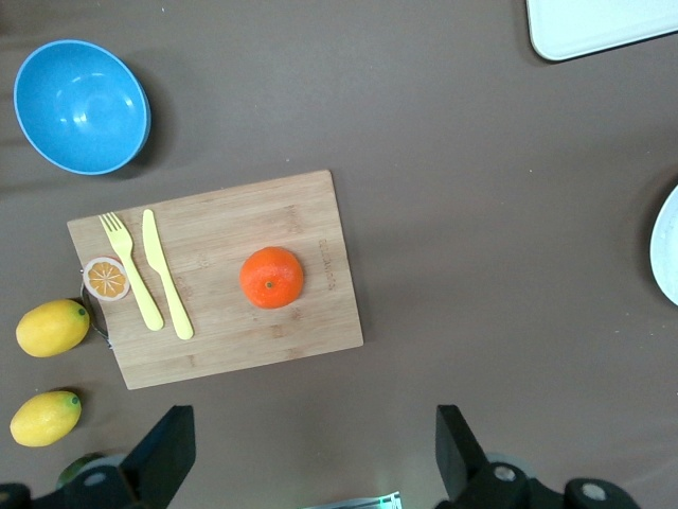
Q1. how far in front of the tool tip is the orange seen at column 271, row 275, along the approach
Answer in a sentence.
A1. In the pointing direction, the distance still to close between the jaws and the orange seen at column 271, row 275 is 31.0 cm.

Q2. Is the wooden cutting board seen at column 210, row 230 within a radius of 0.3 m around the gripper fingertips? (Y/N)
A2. N

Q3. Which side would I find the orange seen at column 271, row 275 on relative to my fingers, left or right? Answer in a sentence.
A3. The orange seen at column 271, row 275 lies to the gripper's left.

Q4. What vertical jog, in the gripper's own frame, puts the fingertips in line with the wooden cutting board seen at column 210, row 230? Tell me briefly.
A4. It's 6.7 cm up.

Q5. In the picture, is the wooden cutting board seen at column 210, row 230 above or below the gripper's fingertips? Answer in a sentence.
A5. In the picture, the wooden cutting board seen at column 210, row 230 is above the gripper's fingertips.

